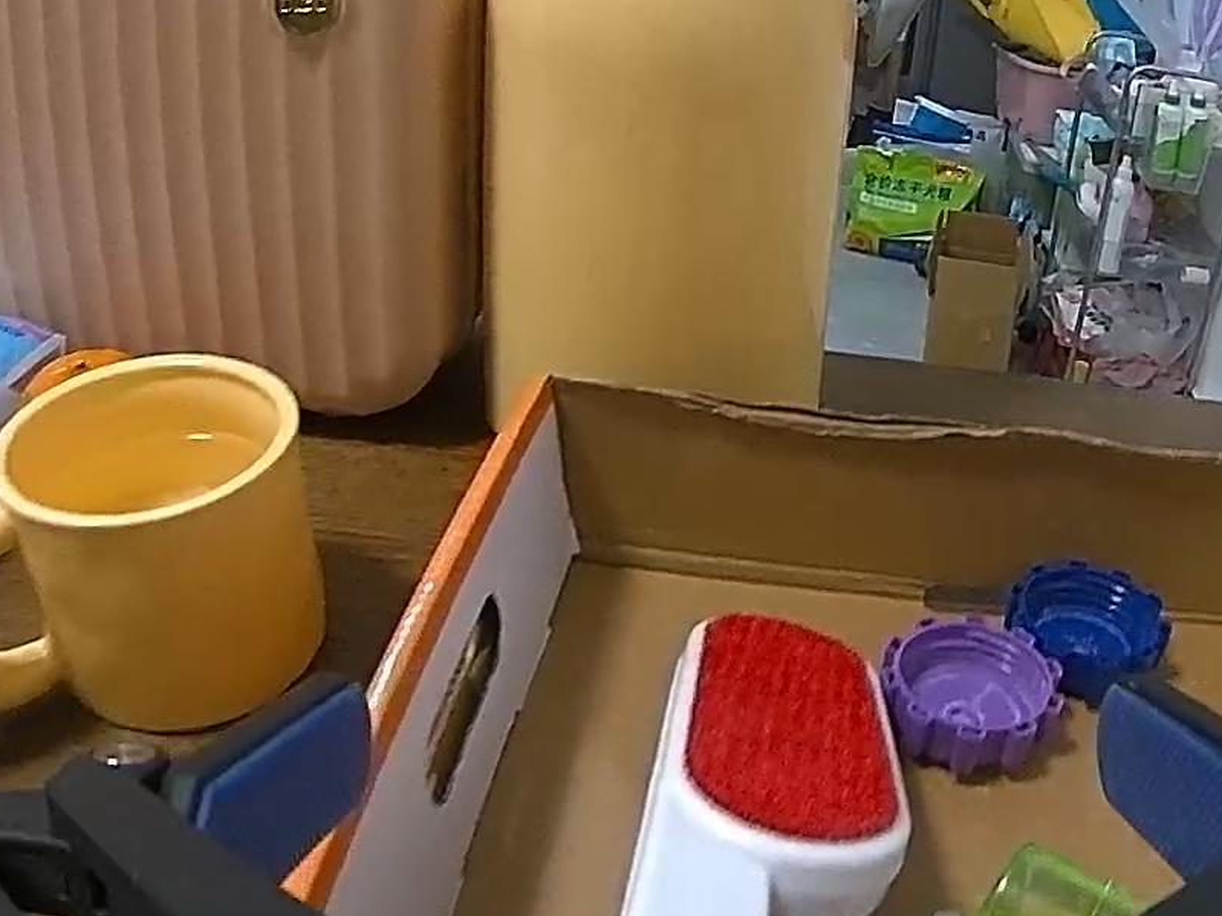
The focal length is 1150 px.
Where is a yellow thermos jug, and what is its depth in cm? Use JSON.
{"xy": [669, 0], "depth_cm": 35.9}
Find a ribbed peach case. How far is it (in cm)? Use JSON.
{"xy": [92, 132], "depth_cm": 37.8}
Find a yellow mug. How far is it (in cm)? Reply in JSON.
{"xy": [143, 436], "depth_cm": 33.1}
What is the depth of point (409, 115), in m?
0.378
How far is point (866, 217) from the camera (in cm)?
267.8
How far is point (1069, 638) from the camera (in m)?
0.337
